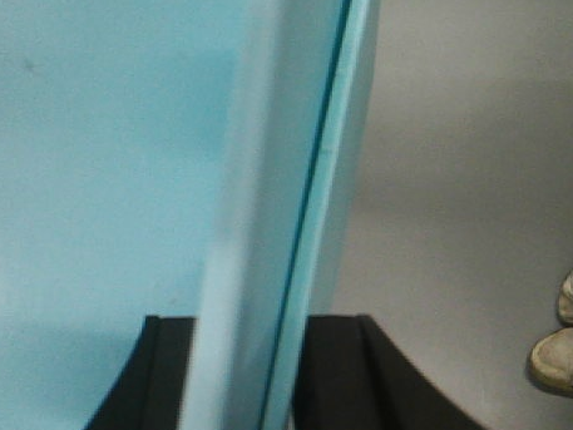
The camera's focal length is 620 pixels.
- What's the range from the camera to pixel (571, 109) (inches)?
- 50.9 in
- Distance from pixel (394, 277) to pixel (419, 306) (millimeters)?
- 73 mm
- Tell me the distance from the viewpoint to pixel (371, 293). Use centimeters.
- 124.4 cm
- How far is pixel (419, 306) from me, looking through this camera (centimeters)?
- 120.7 cm
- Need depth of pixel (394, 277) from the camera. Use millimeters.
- 1240 mm
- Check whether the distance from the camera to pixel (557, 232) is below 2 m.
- yes
